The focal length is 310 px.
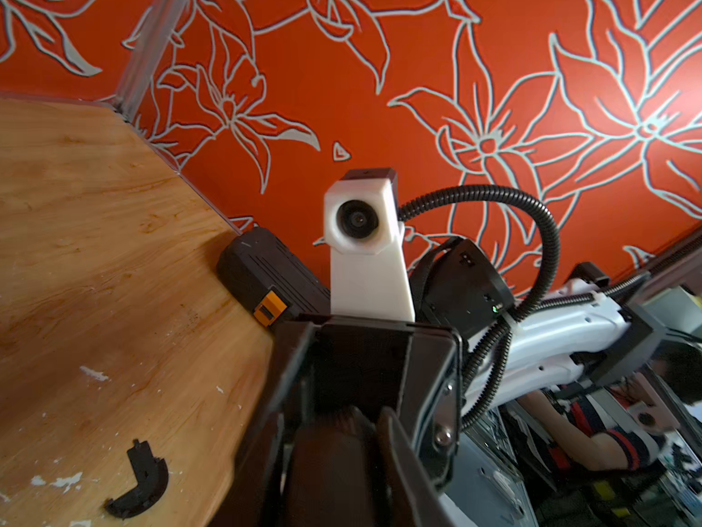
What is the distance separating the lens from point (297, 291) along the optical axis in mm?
539

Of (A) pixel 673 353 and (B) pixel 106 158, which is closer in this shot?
(A) pixel 673 353

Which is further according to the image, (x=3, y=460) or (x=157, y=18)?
(x=157, y=18)

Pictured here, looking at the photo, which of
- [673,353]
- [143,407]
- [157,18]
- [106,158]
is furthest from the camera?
[157,18]

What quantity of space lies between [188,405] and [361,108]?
0.556 m

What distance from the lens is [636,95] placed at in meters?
0.536

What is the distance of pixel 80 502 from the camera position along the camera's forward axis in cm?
24.2

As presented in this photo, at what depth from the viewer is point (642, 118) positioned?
0.546 m

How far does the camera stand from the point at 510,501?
2.462 feet

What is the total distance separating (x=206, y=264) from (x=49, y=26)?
437 millimetres

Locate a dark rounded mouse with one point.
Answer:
(333, 467)

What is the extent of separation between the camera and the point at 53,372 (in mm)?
277

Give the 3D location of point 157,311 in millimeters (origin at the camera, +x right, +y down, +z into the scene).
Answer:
(-263, 60, 396)

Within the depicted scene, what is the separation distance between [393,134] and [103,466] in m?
0.622

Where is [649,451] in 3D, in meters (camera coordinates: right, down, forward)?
(1.041, 0.618, 1.198)

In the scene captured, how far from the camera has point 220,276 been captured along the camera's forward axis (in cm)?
51.4

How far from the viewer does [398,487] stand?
0.071 metres

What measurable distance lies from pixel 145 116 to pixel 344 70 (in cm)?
47.8
